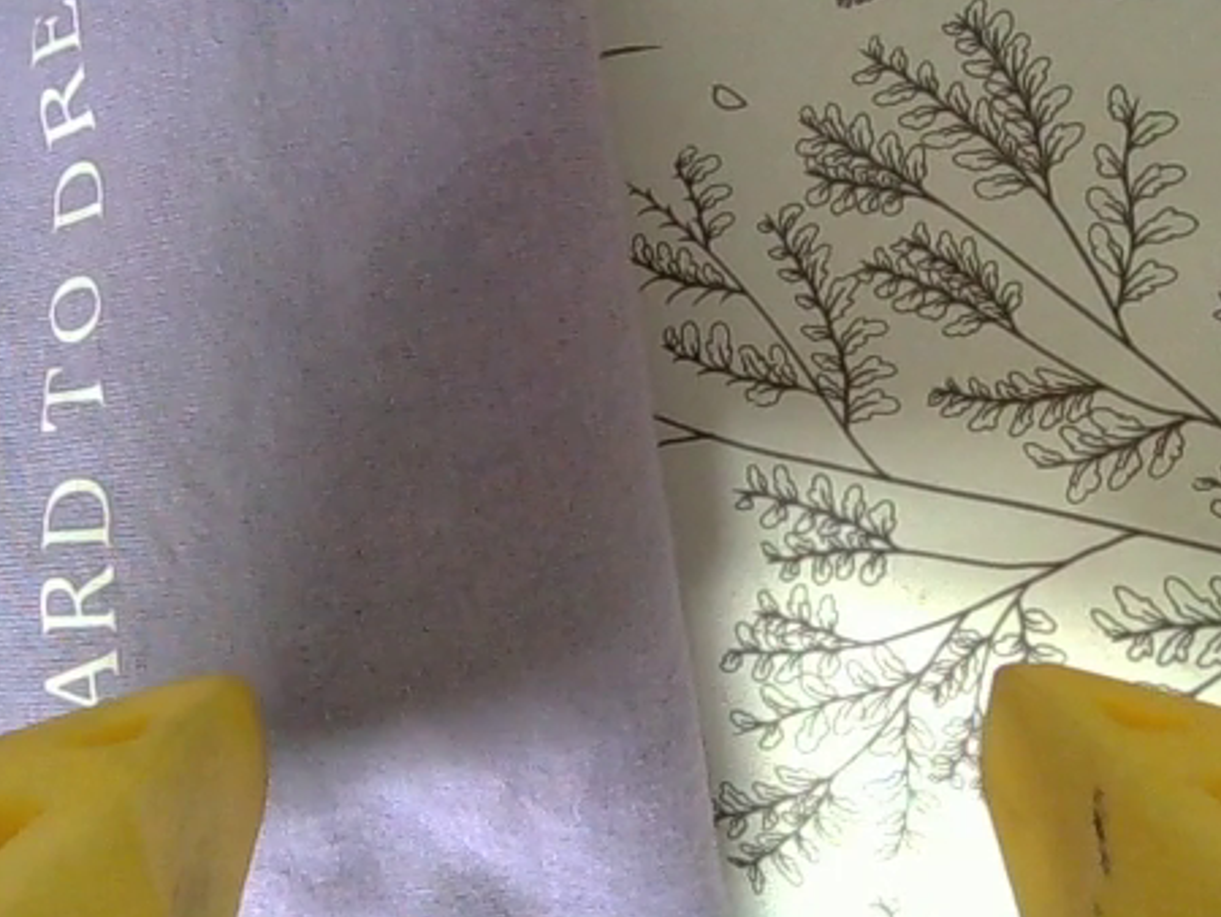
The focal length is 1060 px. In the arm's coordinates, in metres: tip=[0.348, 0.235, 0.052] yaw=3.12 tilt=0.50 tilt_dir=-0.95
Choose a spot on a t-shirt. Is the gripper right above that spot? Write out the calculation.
T-shirt: pixel (188, 337)
Spot straight below the gripper: (643, 693)
Gap right in the picture ≈ -0.042 m
Gap up in the picture ≈ 0.034 m
Picture right, in the arm's axes = (cos(yaw), sin(yaw)) = (cos(3.12), sin(3.12)) = (-1.000, 0.022)
Picture up, in the arm's axes = (-sin(yaw), cos(yaw)) = (-0.022, -1.000)
Move = gap right * picture right + gap up * picture up = -0.042 * (-1.000, 0.022) + 0.034 * (-0.022, -1.000) = (0.041, -0.035) m
Target = tip + move = (0.348, 0.235) + (0.041, -0.035) = (0.389, 0.200) m
Length of the move = sqrt(0.041^2 + (-0.035)^2) = 0.054 m
Lined up (within 0.02 m)? 0.054 >= 0.02, so no
